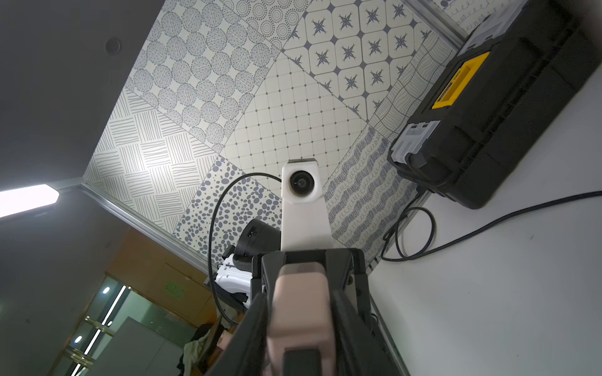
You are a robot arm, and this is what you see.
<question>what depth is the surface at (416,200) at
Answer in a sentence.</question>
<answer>In this image, the depth of the surface at (416,200) is roughly 27.8 in.</answer>
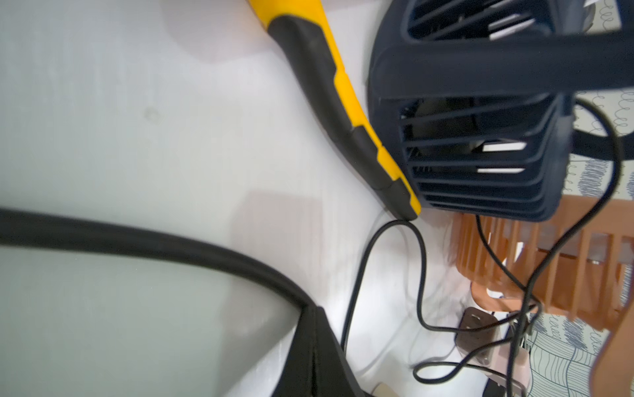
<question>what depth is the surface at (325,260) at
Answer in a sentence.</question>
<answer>In this image, the depth of the surface at (325,260) is roughly 4.1 in.</answer>
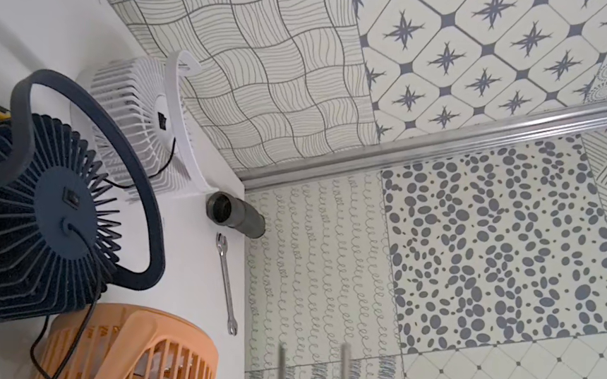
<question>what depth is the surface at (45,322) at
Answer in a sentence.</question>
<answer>In this image, the depth of the surface at (45,322) is roughly 14.0 in.</answer>
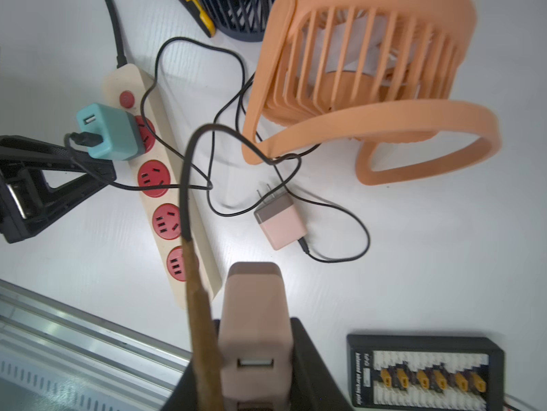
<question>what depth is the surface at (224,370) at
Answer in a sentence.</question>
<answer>In this image, the depth of the surface at (224,370) is roughly 2.9 in.</answer>
